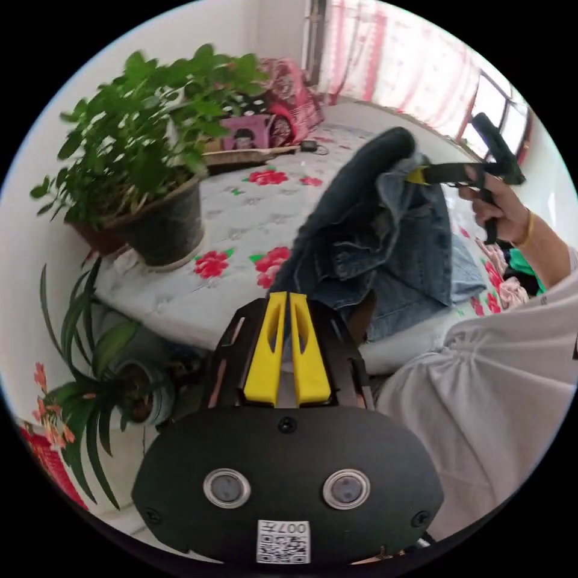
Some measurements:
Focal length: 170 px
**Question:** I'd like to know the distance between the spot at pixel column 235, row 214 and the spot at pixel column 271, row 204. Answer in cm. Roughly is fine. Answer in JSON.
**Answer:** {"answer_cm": 14}

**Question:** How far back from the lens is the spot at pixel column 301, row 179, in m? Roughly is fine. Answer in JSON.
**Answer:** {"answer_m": 0.67}

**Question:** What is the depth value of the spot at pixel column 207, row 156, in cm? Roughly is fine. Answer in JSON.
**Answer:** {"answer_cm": 62}

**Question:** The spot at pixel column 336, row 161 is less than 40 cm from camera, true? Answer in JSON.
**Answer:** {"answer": false}

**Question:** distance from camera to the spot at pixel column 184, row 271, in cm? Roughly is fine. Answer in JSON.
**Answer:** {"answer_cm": 41}

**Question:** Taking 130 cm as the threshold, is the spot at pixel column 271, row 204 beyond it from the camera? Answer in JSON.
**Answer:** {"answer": false}

